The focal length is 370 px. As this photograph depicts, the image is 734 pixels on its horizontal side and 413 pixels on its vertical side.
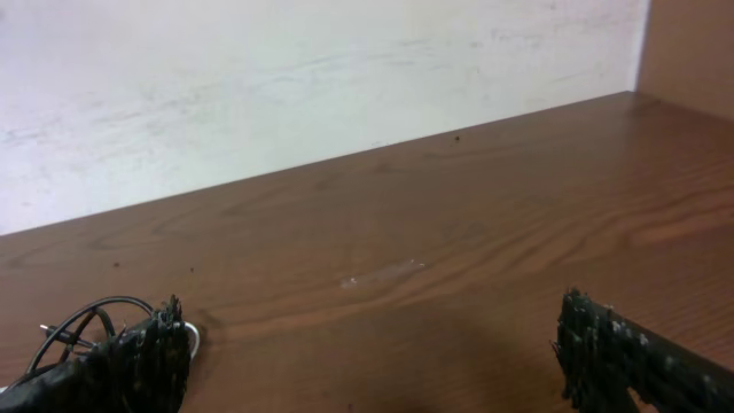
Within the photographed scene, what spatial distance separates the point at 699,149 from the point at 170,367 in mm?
577

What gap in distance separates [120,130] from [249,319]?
1.276ft

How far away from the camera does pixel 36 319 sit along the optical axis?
404 millimetres

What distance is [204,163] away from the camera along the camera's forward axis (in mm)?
590

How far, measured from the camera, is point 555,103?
2.101 feet

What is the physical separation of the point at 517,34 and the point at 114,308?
65.6 centimetres

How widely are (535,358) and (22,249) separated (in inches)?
27.76

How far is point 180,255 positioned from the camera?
18.03 inches

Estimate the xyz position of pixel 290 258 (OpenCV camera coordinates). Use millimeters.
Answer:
(-80, 59, 410)

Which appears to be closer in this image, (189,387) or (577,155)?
(189,387)

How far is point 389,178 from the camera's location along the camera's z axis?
0.524 metres

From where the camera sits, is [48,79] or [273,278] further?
[48,79]

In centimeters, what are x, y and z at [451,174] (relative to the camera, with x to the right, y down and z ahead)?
(11.8, -4.0, 50.1)

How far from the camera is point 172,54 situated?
1.670 ft

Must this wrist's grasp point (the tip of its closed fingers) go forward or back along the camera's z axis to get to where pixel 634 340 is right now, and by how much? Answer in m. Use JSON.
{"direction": "back", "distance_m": 0.027}

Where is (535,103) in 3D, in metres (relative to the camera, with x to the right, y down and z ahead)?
(0.293, -0.173, 0.634)

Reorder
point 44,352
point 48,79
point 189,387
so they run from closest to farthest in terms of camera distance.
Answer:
point 189,387 < point 44,352 < point 48,79

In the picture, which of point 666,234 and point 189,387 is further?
point 666,234

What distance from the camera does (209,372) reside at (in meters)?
0.301

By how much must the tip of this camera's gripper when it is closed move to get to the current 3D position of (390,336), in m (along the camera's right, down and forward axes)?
(0.022, 0.070, 0.202)

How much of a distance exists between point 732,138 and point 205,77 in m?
0.685

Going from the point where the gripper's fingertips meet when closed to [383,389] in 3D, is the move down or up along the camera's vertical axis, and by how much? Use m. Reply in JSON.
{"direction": "down", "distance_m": 0.095}

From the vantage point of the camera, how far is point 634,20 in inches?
23.32

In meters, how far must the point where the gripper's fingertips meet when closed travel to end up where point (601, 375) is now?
0.052

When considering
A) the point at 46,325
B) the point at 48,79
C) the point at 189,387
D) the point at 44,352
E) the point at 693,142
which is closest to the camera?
the point at 189,387

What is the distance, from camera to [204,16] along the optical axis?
1.620 feet

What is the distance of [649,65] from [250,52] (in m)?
0.630
